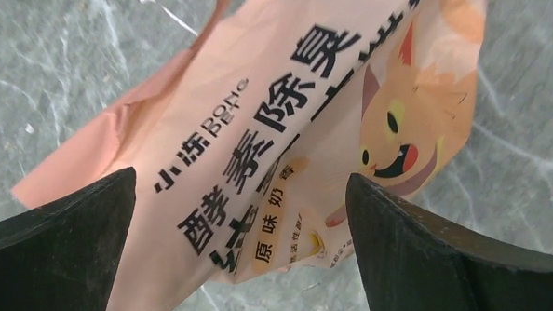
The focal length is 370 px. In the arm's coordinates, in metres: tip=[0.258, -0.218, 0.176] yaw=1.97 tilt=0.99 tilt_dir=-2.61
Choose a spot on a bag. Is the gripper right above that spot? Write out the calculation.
Bag: pixel (298, 92)
Where the gripper would land: (240, 179)
Gap right in the picture ≈ 0.025 m
Gap up in the picture ≈ 0.034 m
Picture right, in the arm's axes = (cos(yaw), sin(yaw)) = (cos(1.97), sin(1.97)) = (-0.389, 0.921)
Picture up, in the arm's axes = (-sin(yaw), cos(yaw)) = (-0.921, -0.389)
Move = gap right · picture right + gap up · picture up = 0.025 · (-0.389, 0.921) + 0.034 · (-0.921, -0.389) = (-0.041, 0.010) m
New position = tip + move = (0.258, -0.218) + (-0.041, 0.010) = (0.217, -0.208) m
Distance to move = √((-0.041)² + 0.010²) = 0.042 m
Lined up (within 0.02 m)? 0.042 ≥ 0.02, so no
